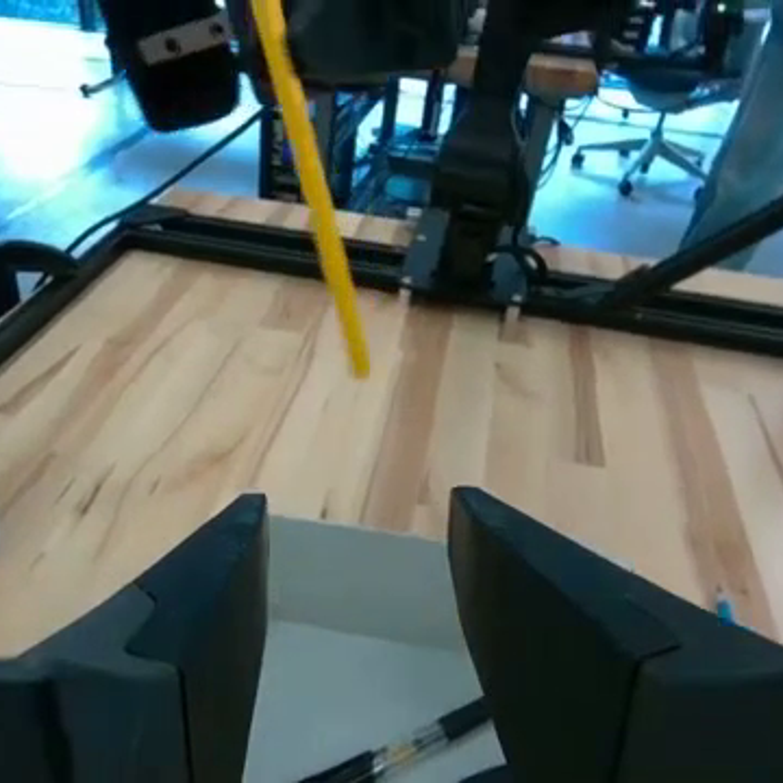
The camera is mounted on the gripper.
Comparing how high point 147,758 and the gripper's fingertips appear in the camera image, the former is lower.
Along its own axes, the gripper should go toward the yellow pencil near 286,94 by 1.2 cm to the left and 6.8 cm up.
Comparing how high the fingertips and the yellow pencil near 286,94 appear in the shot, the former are lower.
